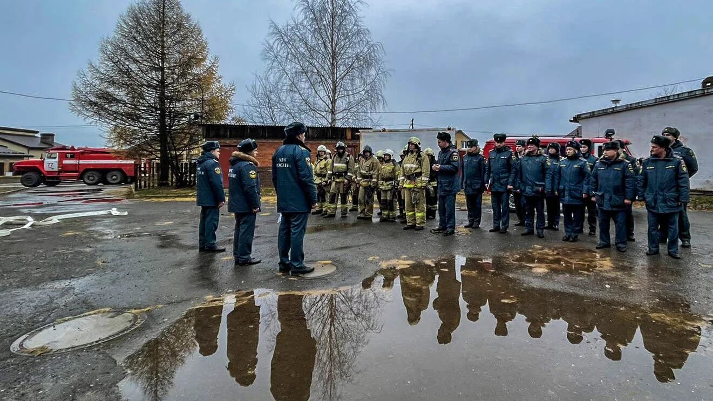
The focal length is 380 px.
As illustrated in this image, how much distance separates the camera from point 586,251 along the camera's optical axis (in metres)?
6.44

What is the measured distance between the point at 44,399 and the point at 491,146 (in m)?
12.2

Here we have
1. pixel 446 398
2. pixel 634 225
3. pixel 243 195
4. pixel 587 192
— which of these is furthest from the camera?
pixel 634 225

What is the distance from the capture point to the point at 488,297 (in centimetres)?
432

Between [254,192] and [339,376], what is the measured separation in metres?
3.51

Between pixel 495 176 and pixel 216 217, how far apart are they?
572 cm

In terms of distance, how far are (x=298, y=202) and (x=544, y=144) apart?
10271 mm

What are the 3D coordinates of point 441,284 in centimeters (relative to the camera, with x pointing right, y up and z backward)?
(107, -106, -479)

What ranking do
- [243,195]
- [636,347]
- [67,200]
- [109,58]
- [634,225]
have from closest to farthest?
1. [636,347]
2. [243,195]
3. [634,225]
4. [67,200]
5. [109,58]

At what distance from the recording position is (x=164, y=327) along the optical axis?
3.59m

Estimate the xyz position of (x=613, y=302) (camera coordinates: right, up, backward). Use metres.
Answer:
(2.77, -1.10, -4.10)

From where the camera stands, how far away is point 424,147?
1650 centimetres

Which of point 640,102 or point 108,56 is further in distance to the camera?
point 108,56

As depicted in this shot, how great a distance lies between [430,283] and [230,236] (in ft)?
16.2

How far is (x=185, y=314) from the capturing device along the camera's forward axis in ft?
12.8

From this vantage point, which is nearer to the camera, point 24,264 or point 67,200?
point 24,264

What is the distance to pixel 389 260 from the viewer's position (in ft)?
19.5

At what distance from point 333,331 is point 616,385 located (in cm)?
220

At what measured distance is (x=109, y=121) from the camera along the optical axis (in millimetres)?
22141

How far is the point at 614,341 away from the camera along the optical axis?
3.23m

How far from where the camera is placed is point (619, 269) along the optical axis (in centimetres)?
535

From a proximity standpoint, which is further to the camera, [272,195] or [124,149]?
[124,149]

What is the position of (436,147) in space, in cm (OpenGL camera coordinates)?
(345, 229, -1633)
